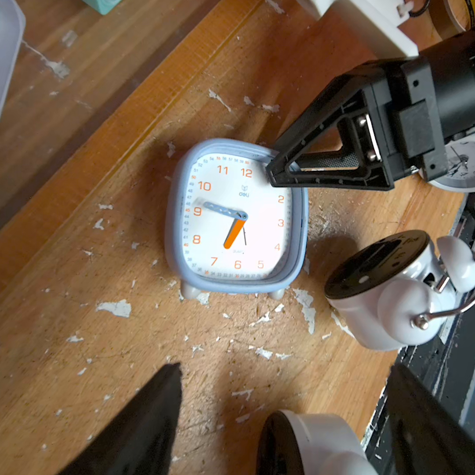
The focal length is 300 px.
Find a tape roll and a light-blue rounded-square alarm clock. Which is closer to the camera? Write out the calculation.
Tape roll: at (453, 8), depth ≈ 38.6 cm
Light-blue rounded-square alarm clock: at (236, 226), depth ≈ 19.0 cm
Depths: 19.0 < 38.6
Closer: light-blue rounded-square alarm clock
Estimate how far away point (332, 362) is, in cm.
25.0
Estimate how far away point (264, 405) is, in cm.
21.9
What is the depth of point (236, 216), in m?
0.189
